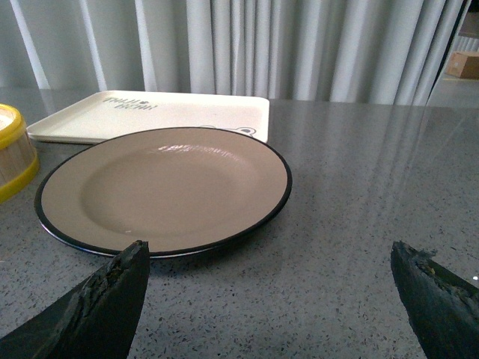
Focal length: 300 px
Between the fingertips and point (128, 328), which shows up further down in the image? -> Point (128, 328)
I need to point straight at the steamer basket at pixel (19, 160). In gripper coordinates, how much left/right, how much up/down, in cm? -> 26.0 centimetres left / 7.6 centimetres down
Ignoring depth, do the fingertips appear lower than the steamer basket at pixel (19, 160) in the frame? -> Yes
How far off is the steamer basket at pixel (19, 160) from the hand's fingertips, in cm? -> Approx. 35.3 centimetres
